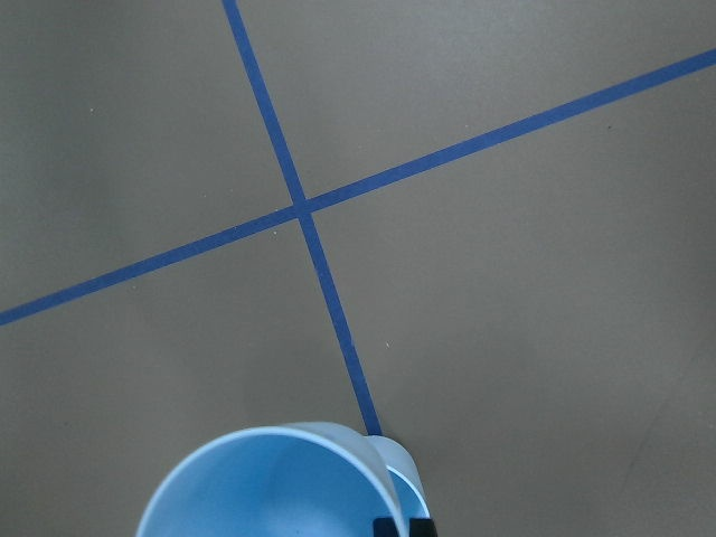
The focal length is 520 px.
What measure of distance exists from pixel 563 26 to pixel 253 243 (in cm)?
26.4

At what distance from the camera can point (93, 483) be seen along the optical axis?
38.9 centimetres

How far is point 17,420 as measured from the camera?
1.314ft

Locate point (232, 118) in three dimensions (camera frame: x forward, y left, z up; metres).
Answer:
(0.385, 0.094, 0.111)

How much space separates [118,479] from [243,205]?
226mm

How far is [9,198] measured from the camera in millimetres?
408

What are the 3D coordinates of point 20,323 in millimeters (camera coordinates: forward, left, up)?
(403, 264, -45)

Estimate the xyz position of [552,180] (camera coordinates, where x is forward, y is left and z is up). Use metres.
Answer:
(0.351, -0.132, 0.058)

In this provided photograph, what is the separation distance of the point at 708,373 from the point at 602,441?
8.1 cm

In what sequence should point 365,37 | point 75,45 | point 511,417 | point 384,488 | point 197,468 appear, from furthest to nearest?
point 75,45
point 365,37
point 511,417
point 197,468
point 384,488

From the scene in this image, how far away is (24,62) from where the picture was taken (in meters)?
0.411

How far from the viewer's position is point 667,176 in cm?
34.0

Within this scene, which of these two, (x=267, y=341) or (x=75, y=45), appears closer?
(x=267, y=341)

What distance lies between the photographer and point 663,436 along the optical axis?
0.335 meters

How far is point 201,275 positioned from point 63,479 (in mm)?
191

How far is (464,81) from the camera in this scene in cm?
36.1

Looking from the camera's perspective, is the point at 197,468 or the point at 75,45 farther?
the point at 75,45

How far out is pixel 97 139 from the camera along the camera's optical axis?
0.399 m

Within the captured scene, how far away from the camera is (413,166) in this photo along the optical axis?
0.364 meters

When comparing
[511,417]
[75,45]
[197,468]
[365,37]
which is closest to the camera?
[197,468]

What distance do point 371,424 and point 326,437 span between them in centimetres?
19.3

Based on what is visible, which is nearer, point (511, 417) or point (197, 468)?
point (197, 468)

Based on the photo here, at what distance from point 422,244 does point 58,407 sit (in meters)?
0.304
